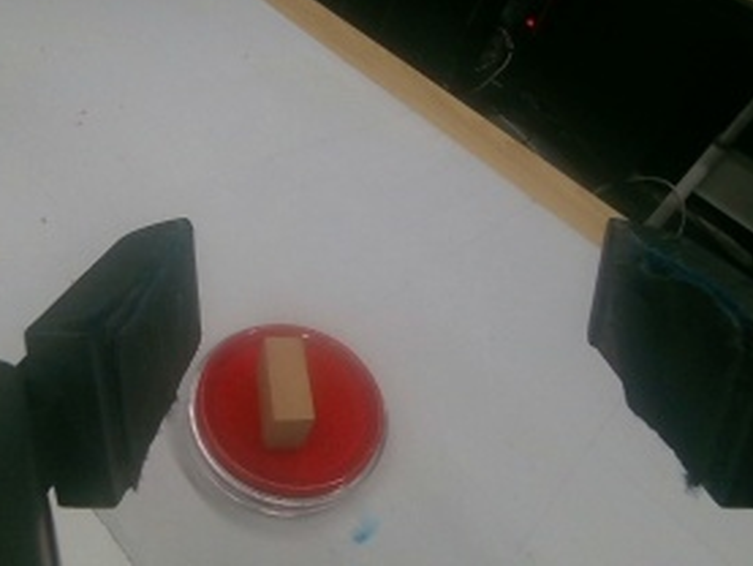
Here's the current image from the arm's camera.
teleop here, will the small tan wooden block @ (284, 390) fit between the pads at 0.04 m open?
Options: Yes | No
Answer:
Yes
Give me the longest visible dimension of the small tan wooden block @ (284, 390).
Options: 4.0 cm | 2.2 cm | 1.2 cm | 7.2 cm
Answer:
4.0 cm
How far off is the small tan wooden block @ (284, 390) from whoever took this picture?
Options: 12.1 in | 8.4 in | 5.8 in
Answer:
8.4 in
